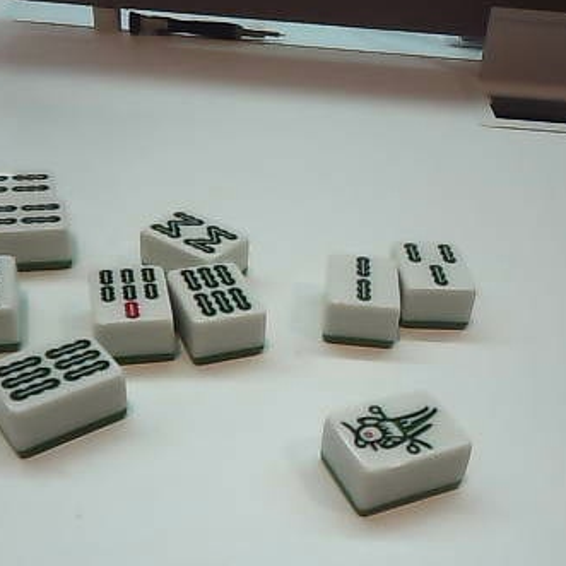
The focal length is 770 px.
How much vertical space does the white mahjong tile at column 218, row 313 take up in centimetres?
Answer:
2.2 cm.
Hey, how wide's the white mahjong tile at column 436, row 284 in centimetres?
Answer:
3.4 cm.
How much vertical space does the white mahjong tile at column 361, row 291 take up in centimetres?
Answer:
2.2 cm.
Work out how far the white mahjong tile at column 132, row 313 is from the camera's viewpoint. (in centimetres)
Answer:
31.7 cm.
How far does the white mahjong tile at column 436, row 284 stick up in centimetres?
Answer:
2.2 cm.
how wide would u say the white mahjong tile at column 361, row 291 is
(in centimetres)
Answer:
3.2 cm.
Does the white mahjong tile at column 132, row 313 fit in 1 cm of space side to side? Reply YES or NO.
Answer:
NO.
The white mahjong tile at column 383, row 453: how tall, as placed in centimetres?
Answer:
2.2 cm.
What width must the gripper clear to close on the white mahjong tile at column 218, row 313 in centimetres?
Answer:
3.5 cm.
